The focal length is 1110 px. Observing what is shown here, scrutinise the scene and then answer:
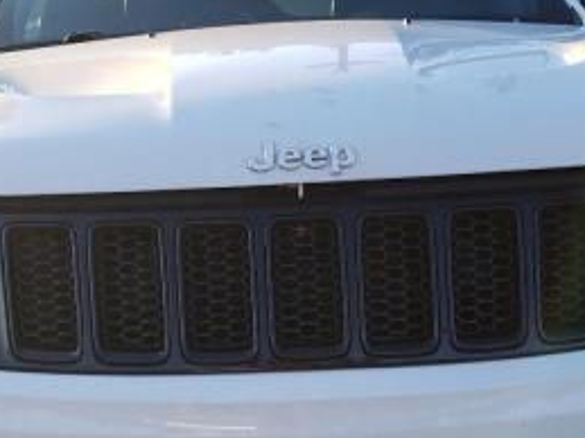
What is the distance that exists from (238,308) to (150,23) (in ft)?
4.99

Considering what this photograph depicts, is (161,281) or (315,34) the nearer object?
(161,281)

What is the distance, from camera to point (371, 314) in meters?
1.76

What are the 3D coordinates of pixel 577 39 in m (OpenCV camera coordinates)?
(0.67, -0.42, 2.67)

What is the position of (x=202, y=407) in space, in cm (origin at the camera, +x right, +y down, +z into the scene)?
(-14, 29, 169)

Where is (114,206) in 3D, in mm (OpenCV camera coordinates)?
(-285, -19, 1775)

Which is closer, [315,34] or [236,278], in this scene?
[236,278]

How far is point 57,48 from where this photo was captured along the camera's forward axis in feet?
9.48

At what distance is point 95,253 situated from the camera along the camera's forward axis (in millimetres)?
1779

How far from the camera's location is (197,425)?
168 cm

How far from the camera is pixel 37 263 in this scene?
5.89 ft

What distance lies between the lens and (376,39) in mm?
2542

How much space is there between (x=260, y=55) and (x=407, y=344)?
847 millimetres

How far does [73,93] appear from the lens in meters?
2.14

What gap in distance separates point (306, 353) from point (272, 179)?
0.28 m

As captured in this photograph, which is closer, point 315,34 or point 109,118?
point 109,118

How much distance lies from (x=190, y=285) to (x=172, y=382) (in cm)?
16

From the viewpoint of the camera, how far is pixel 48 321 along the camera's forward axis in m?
1.78

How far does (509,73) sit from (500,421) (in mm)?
736

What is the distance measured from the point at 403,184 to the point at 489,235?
0.16m

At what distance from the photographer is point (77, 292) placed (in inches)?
69.6
